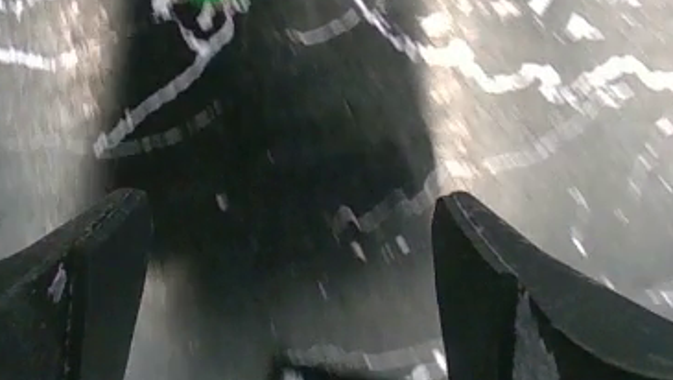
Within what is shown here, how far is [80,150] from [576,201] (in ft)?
0.331

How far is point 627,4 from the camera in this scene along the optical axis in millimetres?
153

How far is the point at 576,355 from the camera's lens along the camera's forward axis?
0.073 metres

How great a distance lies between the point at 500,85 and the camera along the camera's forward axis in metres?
0.157

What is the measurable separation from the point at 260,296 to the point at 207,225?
1.9 centimetres

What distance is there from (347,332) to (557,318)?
0.300ft

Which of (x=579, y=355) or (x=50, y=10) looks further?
(x=50, y=10)

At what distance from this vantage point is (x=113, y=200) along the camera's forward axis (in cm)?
13.8

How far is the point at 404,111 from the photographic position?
0.517 feet

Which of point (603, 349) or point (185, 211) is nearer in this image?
point (603, 349)

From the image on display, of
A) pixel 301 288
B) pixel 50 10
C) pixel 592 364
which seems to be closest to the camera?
pixel 592 364

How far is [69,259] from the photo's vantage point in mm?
108

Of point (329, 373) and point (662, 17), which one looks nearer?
point (662, 17)

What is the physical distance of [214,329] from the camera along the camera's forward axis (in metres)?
0.171

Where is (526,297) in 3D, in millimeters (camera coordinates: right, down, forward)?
(21, 12, 92)

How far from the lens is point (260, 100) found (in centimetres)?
15.5

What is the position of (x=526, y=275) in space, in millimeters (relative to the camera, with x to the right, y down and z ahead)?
(23, 10, 100)

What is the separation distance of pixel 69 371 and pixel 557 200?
0.103 meters

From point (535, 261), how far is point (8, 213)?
10.5cm

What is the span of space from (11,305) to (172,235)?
2.90 inches

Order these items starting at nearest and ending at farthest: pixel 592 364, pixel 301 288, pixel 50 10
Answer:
pixel 592 364 < pixel 50 10 < pixel 301 288

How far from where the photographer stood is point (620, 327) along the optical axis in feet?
0.272

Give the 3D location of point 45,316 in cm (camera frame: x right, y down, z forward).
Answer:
(-3.5, 1.5, 9.7)
